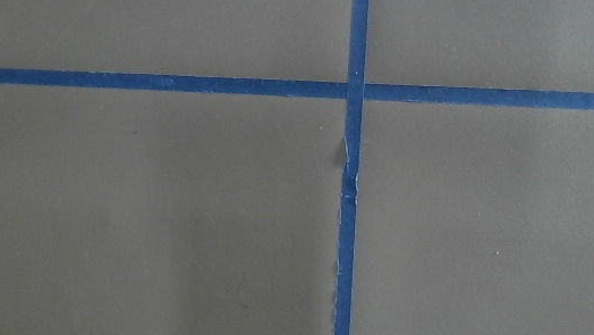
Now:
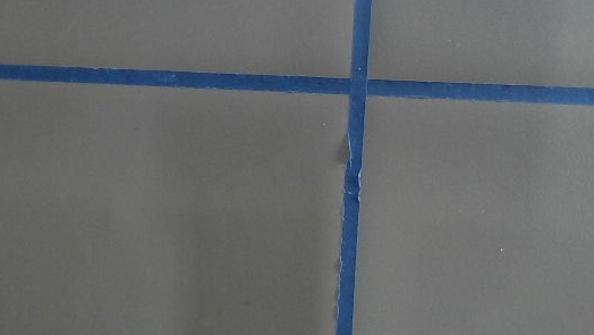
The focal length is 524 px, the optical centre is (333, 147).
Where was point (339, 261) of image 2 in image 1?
[336, 264]
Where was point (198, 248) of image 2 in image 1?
[196, 251]
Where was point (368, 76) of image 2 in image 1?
[365, 81]
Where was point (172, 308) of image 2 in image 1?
[170, 311]
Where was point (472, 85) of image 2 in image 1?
[468, 90]
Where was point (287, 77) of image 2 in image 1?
[284, 81]
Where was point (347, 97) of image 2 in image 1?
[344, 101]
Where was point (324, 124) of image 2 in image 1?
[322, 128]
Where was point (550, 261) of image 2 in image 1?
[545, 264]
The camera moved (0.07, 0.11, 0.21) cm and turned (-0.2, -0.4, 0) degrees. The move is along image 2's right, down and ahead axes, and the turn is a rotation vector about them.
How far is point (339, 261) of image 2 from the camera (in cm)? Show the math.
Same point in image 1: (336, 264)
Lens distortion: small
Corrected for the turn = (336, 264) rotated by (0.2, 0.4, 0) degrees = (340, 262)
Shift in x = 340 - 339 = 1 px, too small to triangulate
Estimated depth: about 32.7 cm
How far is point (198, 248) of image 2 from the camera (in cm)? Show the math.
Same point in image 1: (196, 251)
Lens distortion: small
Corrected for the turn = (196, 251) rotated by (0.2, 0.4, 0) degrees = (200, 249)
Shift in x = 200 - 198 = 2 px, too small to triangulate
Estimated depth: about 33.5 cm
